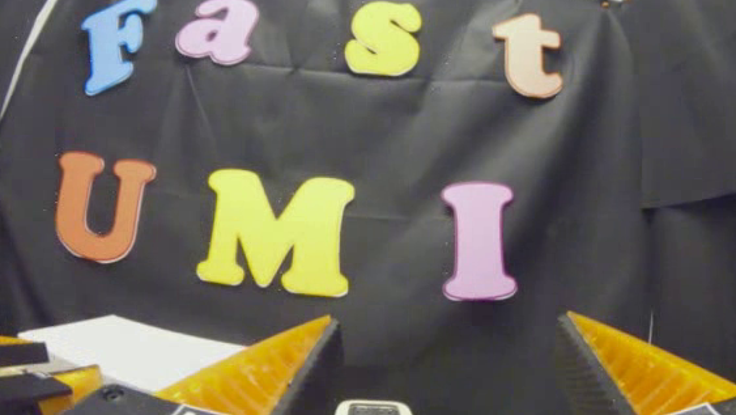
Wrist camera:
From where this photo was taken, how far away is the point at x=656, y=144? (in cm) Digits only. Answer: 85.3
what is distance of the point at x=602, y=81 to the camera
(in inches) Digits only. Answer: 38.4
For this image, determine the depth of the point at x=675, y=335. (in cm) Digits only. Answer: 72.7
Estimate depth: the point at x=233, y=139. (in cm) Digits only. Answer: 100.9
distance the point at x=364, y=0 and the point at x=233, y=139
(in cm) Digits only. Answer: 56.9
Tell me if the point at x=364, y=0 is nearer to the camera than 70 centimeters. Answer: no
